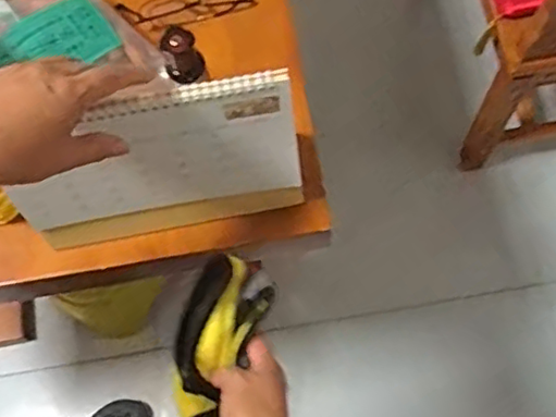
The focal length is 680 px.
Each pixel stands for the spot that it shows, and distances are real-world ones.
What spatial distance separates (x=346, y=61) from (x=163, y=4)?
95.3 centimetres

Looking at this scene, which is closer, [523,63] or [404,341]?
[523,63]

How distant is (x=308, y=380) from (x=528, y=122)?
696 mm

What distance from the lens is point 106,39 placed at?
735 mm

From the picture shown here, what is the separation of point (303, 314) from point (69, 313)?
0.475 meters

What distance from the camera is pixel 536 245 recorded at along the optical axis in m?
1.468

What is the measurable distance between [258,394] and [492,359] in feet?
3.314

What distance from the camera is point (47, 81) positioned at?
17.97 inches

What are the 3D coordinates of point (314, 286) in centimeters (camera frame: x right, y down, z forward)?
(8.0, 16.9, 145.3)

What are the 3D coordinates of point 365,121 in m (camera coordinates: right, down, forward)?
(0.212, -0.212, 1.649)

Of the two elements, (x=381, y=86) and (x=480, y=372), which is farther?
(x=381, y=86)

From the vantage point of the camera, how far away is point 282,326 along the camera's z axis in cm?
138.9

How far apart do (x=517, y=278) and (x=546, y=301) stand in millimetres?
80

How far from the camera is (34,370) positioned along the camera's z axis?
1371 mm

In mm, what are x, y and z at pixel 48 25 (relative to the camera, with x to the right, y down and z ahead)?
(-243, -193, 728)

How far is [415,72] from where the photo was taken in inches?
63.27

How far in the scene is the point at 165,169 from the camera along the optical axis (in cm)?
61.7

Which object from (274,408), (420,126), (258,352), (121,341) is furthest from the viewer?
(420,126)

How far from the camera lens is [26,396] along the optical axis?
1.362m

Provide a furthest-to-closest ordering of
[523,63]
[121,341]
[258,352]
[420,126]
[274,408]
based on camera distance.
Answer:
[420,126], [121,341], [523,63], [258,352], [274,408]

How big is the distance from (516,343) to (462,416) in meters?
0.188

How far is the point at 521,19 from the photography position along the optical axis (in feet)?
3.522
